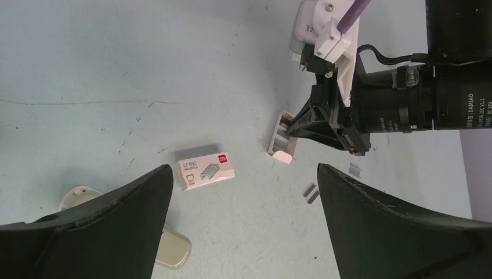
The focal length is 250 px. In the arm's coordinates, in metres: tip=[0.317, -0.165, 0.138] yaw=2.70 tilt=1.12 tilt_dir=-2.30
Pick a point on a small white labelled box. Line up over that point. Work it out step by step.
Small white labelled box: pixel (207, 170)
Where the gripper would land: (188, 174)
Error right in the picture ≈ 0.019 m
Error up in the picture ≈ 0.005 m
Picture right, in the arm's axes = (cos(yaw), sin(yaw)) = (cos(2.70), sin(2.70)) = (-0.904, 0.427)
Picture up, in the arm's axes = (-sin(yaw), cos(yaw)) = (-0.427, -0.904)
Move = error right · picture right + error up · picture up = 0.019 · (-0.904, 0.427) + 0.005 · (-0.427, -0.904) = (-0.019, 0.004) m
Target = tip + move = (0.317, -0.165) + (-0.019, 0.004) = (0.298, -0.161) m
Distance to move = √((-0.019)² + 0.004²) = 0.019 m
Lined up to begin with (within 0.02 m)? 0.019 < 0.02, so yes
